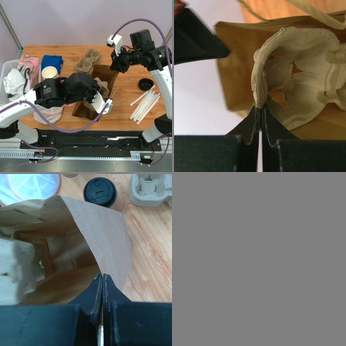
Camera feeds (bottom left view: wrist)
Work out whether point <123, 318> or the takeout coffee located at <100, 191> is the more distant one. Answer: takeout coffee located at <100, 191>
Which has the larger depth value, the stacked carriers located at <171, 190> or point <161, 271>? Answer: point <161, 271>
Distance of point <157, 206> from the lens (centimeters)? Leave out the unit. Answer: 44.1
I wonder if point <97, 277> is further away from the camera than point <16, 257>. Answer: no
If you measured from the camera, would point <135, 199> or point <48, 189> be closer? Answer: point <135, 199>
